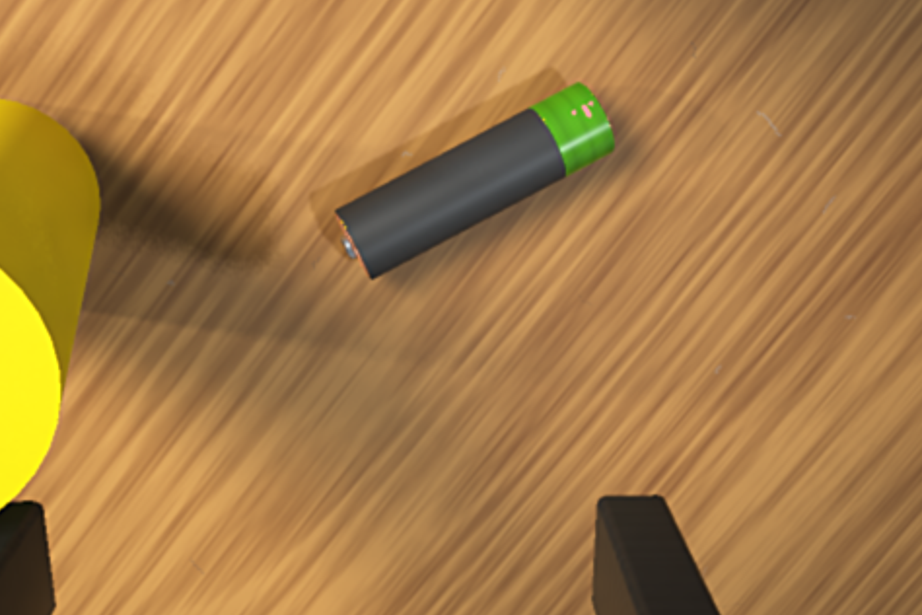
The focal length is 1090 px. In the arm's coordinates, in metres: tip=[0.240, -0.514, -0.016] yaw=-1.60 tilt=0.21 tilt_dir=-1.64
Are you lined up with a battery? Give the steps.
Battery: pixel (475, 180)
Spot straight below the gripper: (261, 327)
Error right in the picture ≈ 0.037 m
Error up in the picture ≈ 0.029 m
Picture right, in the arm's axes = (cos(yaw), sin(yaw)) = (cos(-1.60), sin(-1.60)) = (-0.029, -1.000)
Picture up, in the arm's axes = (-sin(yaw), cos(yaw)) = (1.000, -0.029)
Move = error right × picture right + error up × picture up = 0.037 × (-0.029, -1.000) + 0.029 × (1.000, -0.029) = (0.028, -0.038) m
New position = tip + move = (0.240, -0.514) + (0.028, -0.038) = (0.268, -0.552) m
Length of the move = √(0.028² + (-0.038)²) = 0.047 m
Lined up (within 0.02 m)? 0.047 ≥ 0.02, so no
